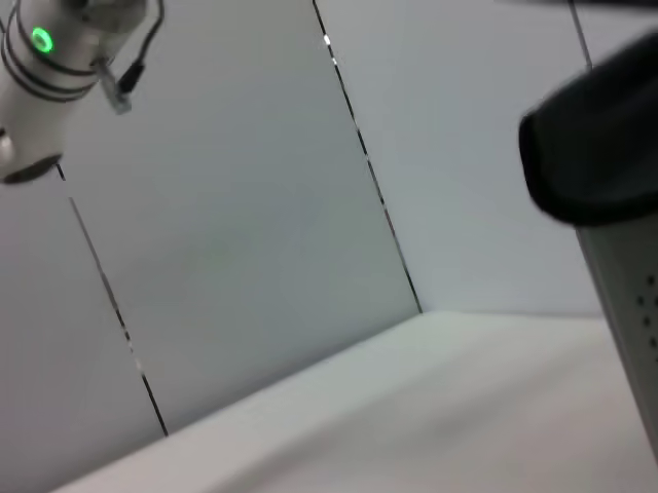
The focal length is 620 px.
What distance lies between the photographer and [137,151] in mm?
782

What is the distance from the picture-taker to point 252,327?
2.726 ft

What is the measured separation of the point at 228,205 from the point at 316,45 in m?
0.260

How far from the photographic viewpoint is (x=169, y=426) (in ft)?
2.570

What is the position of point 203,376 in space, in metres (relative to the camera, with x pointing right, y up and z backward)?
(-0.171, -0.166, -0.803)

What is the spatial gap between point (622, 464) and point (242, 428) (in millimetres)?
420

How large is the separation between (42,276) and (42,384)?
0.413 feet

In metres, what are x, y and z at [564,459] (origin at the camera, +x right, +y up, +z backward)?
(0.157, -0.145, -0.431)

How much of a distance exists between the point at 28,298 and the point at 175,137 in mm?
261

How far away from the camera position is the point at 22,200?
2.397 ft

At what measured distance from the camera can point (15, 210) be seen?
0.728 metres

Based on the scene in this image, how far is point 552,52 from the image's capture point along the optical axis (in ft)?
1.973

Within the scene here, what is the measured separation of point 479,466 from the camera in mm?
459

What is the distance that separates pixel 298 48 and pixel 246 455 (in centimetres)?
54.2

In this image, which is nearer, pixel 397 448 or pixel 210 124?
pixel 397 448

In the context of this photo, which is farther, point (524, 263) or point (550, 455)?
point (524, 263)

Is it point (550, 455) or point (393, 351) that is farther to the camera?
point (393, 351)

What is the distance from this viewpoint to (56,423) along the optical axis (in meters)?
0.737

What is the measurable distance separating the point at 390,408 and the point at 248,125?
428 mm

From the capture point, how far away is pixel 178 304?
2.609 ft

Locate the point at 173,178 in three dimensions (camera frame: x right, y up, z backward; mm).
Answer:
(-208, 89, -798)
